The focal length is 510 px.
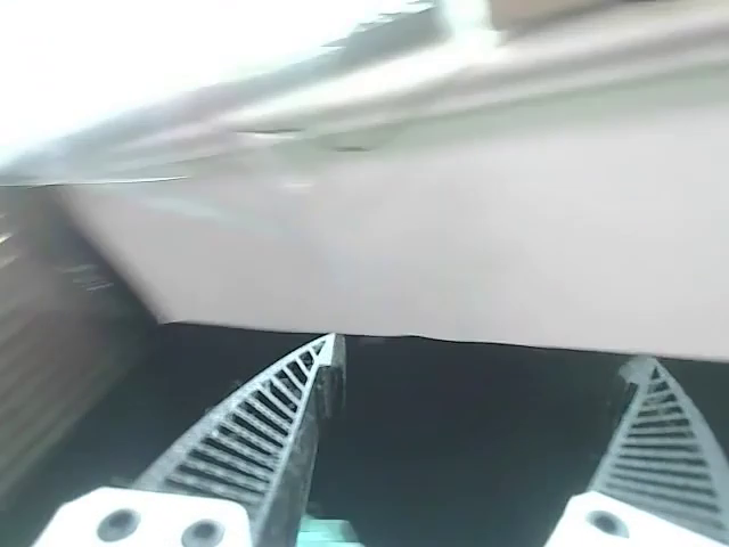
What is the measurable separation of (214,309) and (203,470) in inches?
23.78

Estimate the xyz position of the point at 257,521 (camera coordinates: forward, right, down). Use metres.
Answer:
(0.079, -0.018, 0.038)

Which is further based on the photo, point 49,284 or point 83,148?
point 49,284

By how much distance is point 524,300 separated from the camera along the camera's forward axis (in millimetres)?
466

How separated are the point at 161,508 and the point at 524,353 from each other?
430 mm

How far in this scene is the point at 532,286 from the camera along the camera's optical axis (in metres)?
0.452

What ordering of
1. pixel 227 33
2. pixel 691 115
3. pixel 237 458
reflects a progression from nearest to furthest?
pixel 237 458, pixel 691 115, pixel 227 33

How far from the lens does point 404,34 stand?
0.316m

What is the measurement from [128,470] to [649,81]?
0.582 meters

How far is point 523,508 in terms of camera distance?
0.362 metres

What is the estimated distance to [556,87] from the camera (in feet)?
0.955

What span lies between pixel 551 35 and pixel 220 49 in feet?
0.868

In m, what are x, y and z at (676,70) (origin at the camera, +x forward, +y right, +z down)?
(0.265, 0.154, -0.105)

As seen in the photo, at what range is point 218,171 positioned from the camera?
1.380 ft

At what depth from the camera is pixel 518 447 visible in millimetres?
400

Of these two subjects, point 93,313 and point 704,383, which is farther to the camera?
point 93,313

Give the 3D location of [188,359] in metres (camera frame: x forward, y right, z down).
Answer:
(0.666, -0.244, 0.111)

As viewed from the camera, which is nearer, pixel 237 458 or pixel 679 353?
pixel 237 458

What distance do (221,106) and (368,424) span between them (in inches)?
11.52

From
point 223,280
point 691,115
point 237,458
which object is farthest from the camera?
point 223,280

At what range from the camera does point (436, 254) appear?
45.3 cm

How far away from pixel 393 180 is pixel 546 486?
0.252 m

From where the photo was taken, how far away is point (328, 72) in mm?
344
